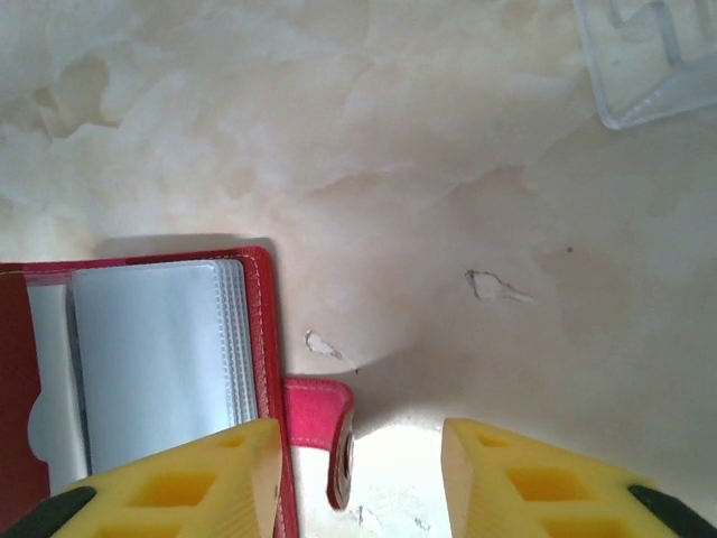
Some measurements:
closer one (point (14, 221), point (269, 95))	Point (269, 95)
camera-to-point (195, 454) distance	7.4 cm
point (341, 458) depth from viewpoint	12.1 cm
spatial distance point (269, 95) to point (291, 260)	5.0 cm
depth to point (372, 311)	12.4 cm
